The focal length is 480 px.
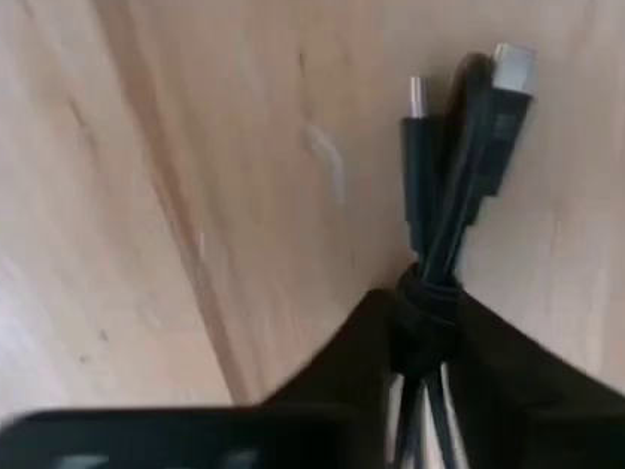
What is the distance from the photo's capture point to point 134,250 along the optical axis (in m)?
0.107

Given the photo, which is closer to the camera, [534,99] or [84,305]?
[534,99]

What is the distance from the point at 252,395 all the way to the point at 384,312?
0.048 m

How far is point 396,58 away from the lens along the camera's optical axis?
8.7cm

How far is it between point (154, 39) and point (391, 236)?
0.189 feet

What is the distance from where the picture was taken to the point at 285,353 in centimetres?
11.6

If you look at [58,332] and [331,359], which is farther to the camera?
[58,332]

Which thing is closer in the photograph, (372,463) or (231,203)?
(372,463)

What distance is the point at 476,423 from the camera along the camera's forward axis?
76 mm

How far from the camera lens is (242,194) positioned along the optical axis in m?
0.100

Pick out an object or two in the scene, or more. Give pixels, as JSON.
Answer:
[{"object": "bundled black USB cable", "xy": [449, 182]}]

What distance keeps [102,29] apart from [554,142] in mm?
86

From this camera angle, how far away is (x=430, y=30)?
0.277ft

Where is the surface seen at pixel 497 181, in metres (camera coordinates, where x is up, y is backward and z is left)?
(0.010, -0.087, -0.035)

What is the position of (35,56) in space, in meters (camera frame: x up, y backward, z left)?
(0.032, -0.092, 0.049)

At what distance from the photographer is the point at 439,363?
0.293 feet

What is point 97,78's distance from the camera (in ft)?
0.306

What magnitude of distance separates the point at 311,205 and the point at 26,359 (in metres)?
0.076
